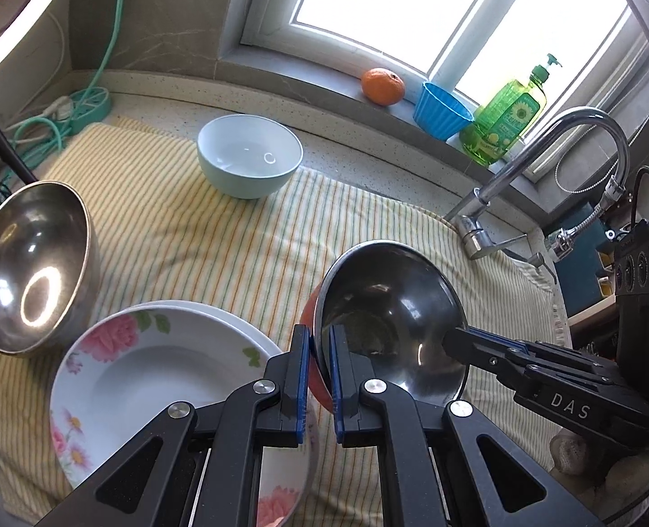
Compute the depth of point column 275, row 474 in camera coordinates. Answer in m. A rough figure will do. 0.15 m
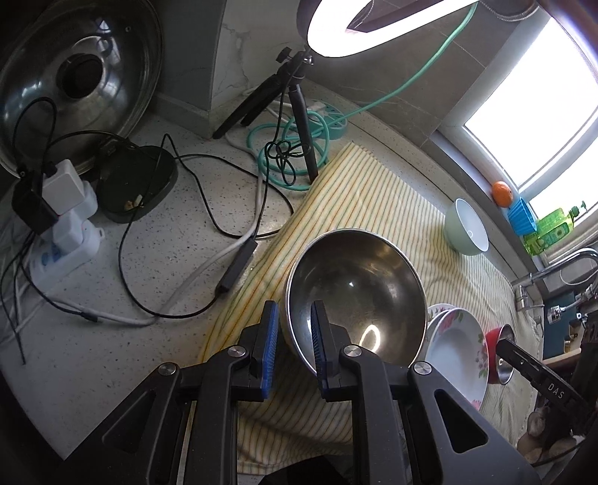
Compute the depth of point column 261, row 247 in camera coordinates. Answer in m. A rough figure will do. 0.28 m
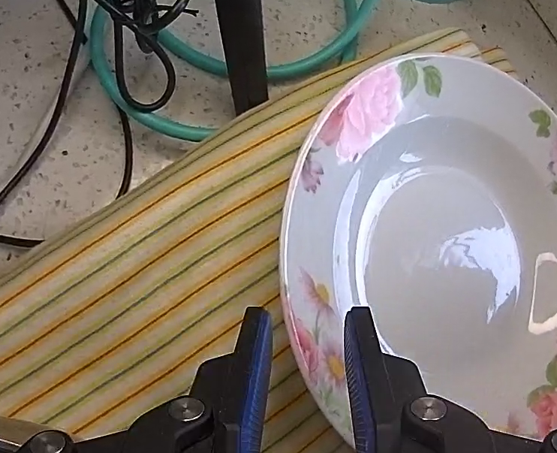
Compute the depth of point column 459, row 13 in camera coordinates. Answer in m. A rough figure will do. 0.28 m
